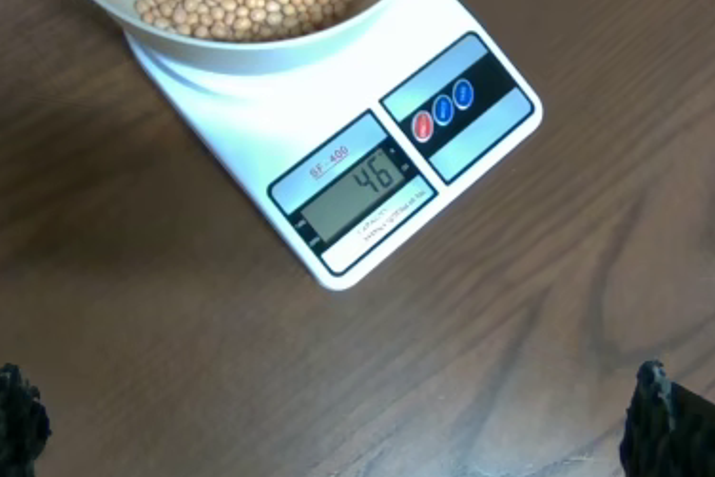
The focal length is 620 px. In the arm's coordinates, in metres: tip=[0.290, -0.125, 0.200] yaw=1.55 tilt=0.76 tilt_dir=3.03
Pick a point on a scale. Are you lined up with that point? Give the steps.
Scale: pixel (358, 137)
Going straight down, the gripper lands at: (296, 392)
Gap right in the image ≈ 0.026 m
Gap up in the image ≈ 0.121 m
Image right, in the arm's axes = (cos(yaw), sin(yaw)) = (cos(1.55), sin(1.55)) = (0.021, 1.000)
Image up, in the arm's axes = (-sin(yaw), cos(yaw)) = (-1.000, 0.021)
Move = gap right × image right + gap up × image up = 0.026 × (0.021, 1.000) + 0.121 × (-1.000, 0.021) = (-0.120, 0.029) m
Goal = tip + move = (0.290, -0.125) + (-0.120, 0.029) = (0.170, -0.096) m
Distance to move = √((-0.120)² + 0.029²) = 0.123 m
Lined up (within 0.02 m)? 0.123 ≥ 0.02, so no
